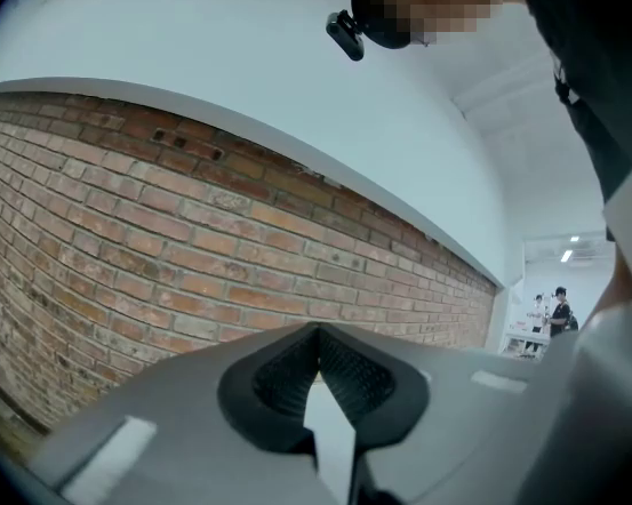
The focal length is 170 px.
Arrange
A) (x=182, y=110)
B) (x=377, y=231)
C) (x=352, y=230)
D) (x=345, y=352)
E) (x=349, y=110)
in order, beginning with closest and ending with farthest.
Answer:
(x=345, y=352) → (x=182, y=110) → (x=349, y=110) → (x=352, y=230) → (x=377, y=231)

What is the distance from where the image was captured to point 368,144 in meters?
0.42

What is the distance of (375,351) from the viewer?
0.07 meters

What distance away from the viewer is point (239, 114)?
28.3cm

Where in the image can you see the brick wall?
(128,237)

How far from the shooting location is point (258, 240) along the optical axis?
43.5 cm

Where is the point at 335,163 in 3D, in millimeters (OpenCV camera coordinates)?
(48, -221, 395)

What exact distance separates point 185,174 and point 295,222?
0.32 metres

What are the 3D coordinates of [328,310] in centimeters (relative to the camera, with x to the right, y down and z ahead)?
(3.9, 18.1, 52.5)

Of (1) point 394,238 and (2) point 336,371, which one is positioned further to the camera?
(1) point 394,238

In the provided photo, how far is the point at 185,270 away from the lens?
35.9cm

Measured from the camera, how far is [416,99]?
1.889 ft

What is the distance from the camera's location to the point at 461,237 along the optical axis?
69.3 cm

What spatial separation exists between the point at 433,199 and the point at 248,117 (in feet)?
2.19

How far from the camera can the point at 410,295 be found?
0.70 metres

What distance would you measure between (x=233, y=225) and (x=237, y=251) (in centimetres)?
6.7

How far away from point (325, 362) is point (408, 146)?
689mm

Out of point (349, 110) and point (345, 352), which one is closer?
point (345, 352)
